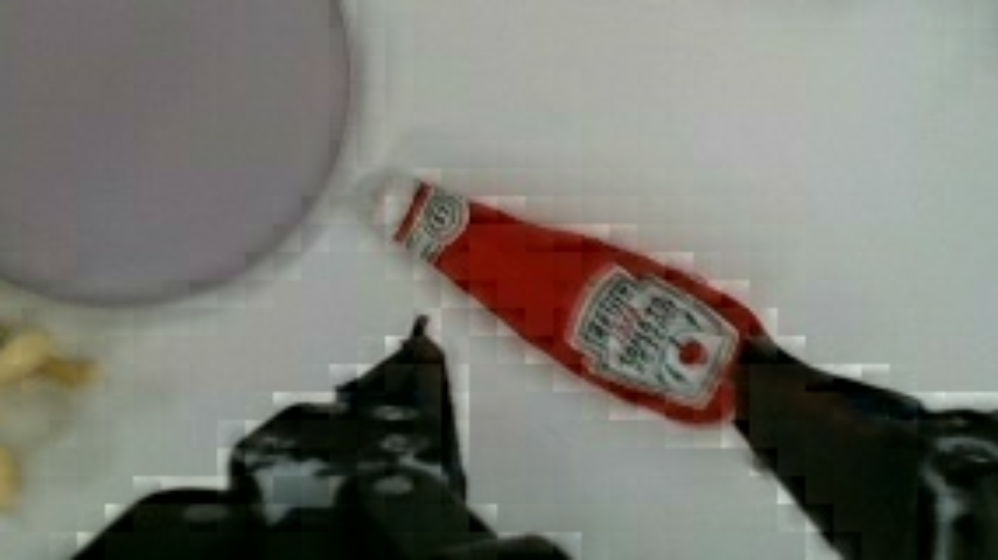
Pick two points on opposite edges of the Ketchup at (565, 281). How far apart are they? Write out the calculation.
Physical span ≈ 5.8 cm
Opposite edges: (539, 344), (583, 238)
Apparent span = √((583 − 539)² + (344 − 238)²) = 115 px
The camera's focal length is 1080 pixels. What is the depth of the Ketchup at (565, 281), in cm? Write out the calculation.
Depth = focal length × physical span ÷ apparent span = 1080 × 5.8 ÷ 115 = 54.5 cm
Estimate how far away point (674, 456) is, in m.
0.57
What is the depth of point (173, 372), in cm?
55.9
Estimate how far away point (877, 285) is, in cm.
57.4
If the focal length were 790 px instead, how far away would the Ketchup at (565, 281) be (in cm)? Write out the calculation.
Depth = focal length × physical span ÷ apparent span = 790 × 5.8 ÷ 115 = 39.8 cm
